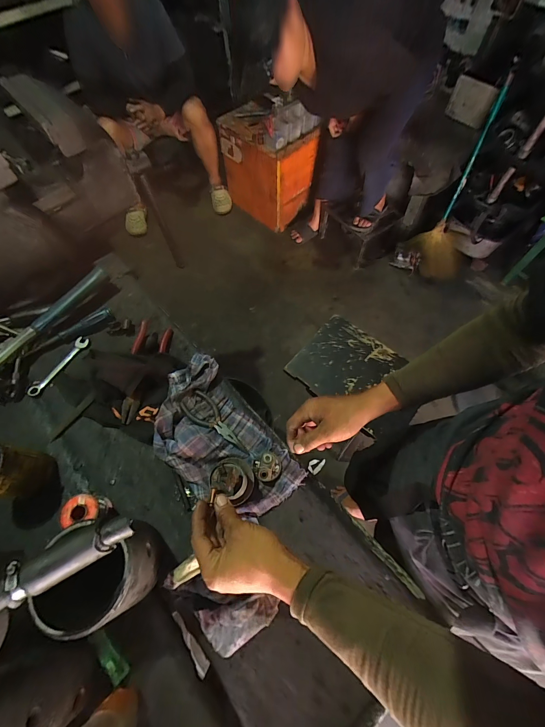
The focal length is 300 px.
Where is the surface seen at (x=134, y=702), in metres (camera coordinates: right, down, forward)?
(-0.172, 0.423, 0.375)

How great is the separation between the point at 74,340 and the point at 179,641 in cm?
56.0

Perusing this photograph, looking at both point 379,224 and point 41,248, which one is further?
point 379,224

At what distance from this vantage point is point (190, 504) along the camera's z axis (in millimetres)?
500

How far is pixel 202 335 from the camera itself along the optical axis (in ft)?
5.806

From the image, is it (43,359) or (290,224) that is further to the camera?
(290,224)

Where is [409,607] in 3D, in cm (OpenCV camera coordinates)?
(19.3, 34.2, 42.3)

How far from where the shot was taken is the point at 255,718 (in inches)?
15.09

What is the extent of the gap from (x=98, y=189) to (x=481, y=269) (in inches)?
79.18

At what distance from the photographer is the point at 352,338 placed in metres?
0.998

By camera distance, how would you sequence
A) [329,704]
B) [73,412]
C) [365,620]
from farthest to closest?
[73,412], [329,704], [365,620]

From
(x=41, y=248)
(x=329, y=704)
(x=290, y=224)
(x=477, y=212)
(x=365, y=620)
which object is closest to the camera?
(x=365, y=620)

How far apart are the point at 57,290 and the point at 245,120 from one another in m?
1.646

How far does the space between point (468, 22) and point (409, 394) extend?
2309 mm

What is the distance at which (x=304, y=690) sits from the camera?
1.272 ft

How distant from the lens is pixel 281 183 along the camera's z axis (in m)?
1.801

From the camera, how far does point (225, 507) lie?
0.399m

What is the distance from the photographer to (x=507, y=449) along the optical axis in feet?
0.940

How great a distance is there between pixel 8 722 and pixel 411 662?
14.39 inches

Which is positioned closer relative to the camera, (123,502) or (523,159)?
(123,502)

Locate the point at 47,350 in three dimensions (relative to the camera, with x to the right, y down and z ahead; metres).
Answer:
(-0.462, -0.026, 0.619)

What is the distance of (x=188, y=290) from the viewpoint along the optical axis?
1.764 m

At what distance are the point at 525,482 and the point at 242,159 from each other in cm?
212.6
